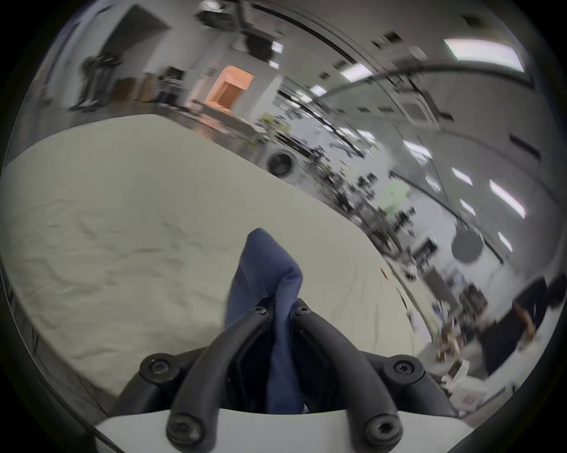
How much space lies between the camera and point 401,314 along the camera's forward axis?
0.609 m

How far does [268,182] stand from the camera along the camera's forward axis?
3.016 ft

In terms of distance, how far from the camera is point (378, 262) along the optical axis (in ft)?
3.296

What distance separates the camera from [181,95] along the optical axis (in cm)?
400.3

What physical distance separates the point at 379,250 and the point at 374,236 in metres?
0.447

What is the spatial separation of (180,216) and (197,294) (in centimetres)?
19.6

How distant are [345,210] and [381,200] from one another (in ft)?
5.315

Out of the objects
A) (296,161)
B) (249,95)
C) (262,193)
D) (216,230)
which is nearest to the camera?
(216,230)

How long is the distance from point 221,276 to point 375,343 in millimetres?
486

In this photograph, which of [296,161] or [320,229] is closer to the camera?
[320,229]

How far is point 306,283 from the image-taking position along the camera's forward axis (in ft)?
1.444

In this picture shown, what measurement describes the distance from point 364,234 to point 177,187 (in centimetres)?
145.0

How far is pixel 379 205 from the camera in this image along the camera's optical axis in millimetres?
5409

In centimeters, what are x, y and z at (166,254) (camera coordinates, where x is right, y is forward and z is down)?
(-21.7, 25.7, 5.1)

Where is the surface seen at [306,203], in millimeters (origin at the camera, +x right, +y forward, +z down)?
(142, 1052, -152)

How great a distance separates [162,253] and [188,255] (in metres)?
0.053

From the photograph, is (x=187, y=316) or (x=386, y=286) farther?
(x=386, y=286)

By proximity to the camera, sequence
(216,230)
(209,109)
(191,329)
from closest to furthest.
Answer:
(191,329) < (216,230) < (209,109)

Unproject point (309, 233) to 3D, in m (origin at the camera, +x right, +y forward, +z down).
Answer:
(0.111, 0.710, 0.029)

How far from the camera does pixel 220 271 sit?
1.023 feet

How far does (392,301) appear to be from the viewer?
663mm

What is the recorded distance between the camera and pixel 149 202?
0.307m

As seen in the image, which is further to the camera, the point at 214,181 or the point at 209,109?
the point at 209,109
